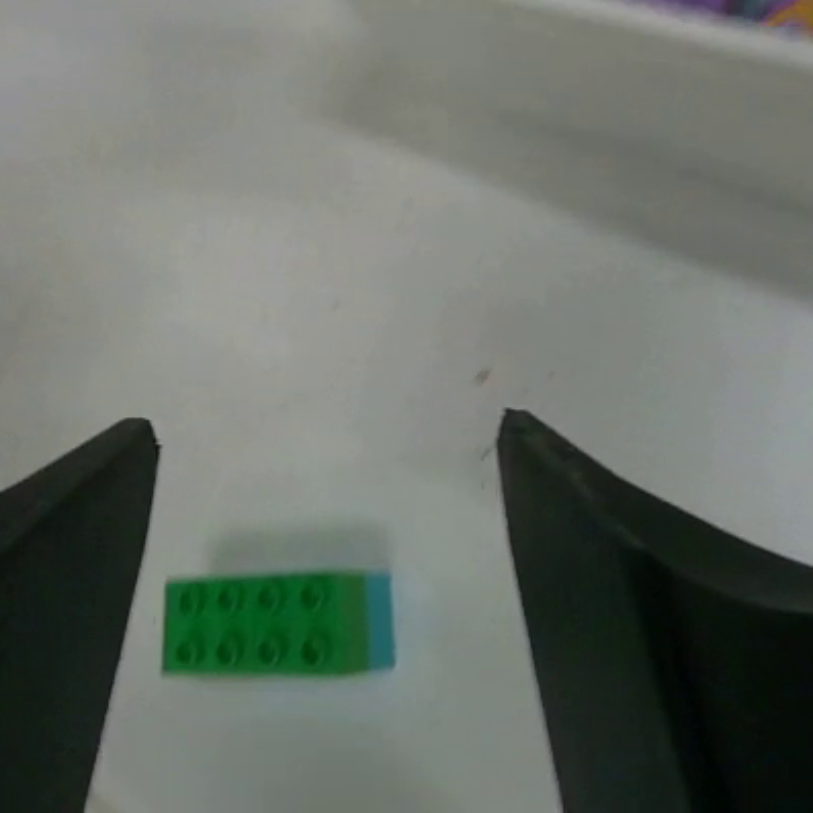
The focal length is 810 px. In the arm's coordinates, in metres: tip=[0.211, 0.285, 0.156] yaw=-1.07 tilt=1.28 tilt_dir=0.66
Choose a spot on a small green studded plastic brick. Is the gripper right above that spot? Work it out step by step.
Small green studded plastic brick: pixel (279, 625)
Where the gripper would land: (535, 519)
Offset right in the picture ≈ -0.073 m
Offset up in the picture ≈ -0.033 m
Picture right, in the arm's axes = (cos(yaw), sin(yaw)) = (cos(-1.07), sin(-1.07)) = (0.480, -0.877)
Picture up, in the arm's axes = (-sin(yaw), cos(yaw)) = (0.877, 0.480)
Move = offset right * picture right + offset up * picture up = -0.073 * (0.480, -0.877) + (-0.033) * (0.877, 0.480) = (-0.064, 0.048) m
Target = tip + move = (0.211, 0.285) + (-0.064, 0.048) = (0.147, 0.333) m
Distance to move = sqrt((-0.064)^2 + 0.048^2) = 0.080 m
Lined up (within 0.02 m)? 0.080 >= 0.02, so no
